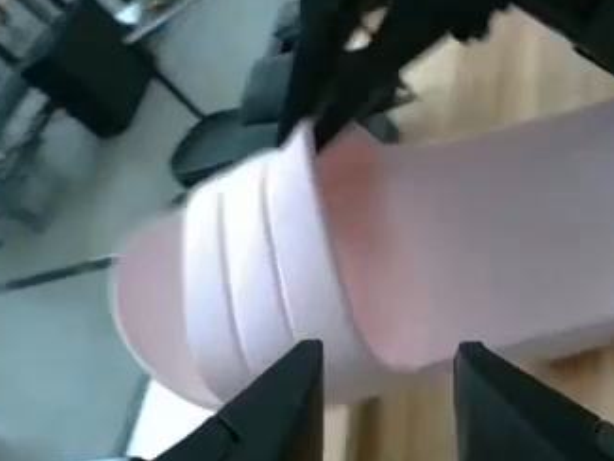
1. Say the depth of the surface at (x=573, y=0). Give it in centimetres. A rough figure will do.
~17 centimetres
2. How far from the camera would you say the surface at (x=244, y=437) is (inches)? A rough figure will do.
~3 inches
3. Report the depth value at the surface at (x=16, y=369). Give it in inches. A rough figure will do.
~109 inches
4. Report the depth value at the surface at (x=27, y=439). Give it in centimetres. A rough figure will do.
~239 centimetres
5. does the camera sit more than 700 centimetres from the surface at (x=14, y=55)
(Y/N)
N
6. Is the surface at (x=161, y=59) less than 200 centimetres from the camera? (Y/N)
N
